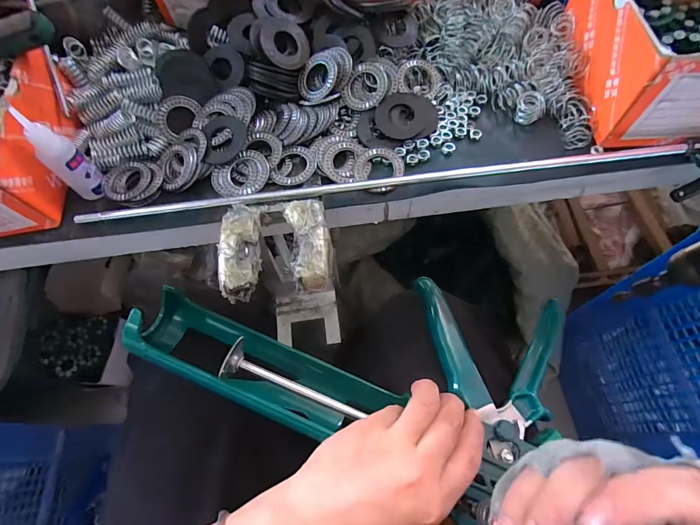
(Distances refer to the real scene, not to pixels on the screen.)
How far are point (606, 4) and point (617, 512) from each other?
0.339 meters

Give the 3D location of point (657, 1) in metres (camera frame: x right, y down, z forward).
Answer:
(0.265, -0.225, 0.318)

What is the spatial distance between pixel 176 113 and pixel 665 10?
421 millimetres

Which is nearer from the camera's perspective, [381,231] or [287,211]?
[287,211]

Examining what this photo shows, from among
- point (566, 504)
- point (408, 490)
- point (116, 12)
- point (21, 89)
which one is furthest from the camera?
point (116, 12)

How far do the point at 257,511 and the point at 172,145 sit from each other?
0.285 m

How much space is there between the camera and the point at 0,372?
622 mm

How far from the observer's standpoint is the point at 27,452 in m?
0.562

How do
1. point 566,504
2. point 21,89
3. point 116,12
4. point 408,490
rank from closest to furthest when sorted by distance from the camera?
point 566,504
point 408,490
point 21,89
point 116,12

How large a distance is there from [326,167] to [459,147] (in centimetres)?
11.4

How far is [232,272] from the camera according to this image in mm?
244

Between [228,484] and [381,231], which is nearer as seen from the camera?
[228,484]

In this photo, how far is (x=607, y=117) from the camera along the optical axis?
29.0 centimetres

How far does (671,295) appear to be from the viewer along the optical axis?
0.472 meters

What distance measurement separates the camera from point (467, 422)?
0.267m

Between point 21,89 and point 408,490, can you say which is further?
point 21,89

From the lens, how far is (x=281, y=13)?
33.3 cm

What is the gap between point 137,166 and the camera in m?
0.313

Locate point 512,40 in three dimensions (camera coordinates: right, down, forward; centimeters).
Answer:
(14.4, -19.7, 32.7)

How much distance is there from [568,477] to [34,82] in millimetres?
435

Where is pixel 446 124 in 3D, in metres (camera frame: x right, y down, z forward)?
(0.084, -0.120, 0.320)

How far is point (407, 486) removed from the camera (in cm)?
22.2

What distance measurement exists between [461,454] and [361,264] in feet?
1.158
